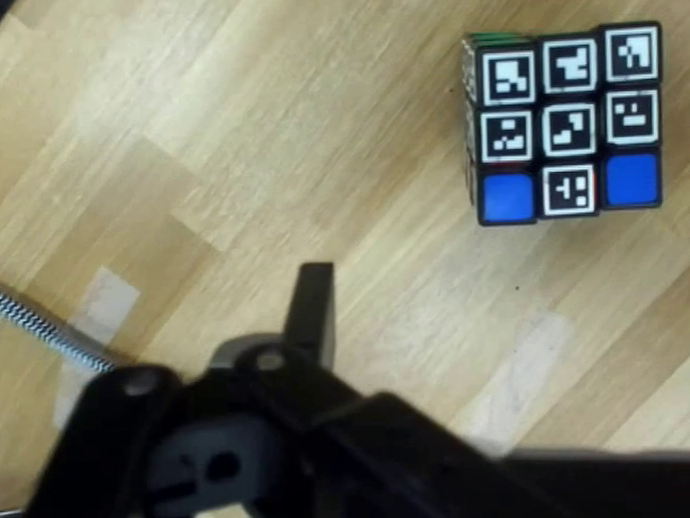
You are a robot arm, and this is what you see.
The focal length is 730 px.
### Determine the physical width of the speed cube near (559, 89). Measure in centimeters.
About 5.7 centimeters

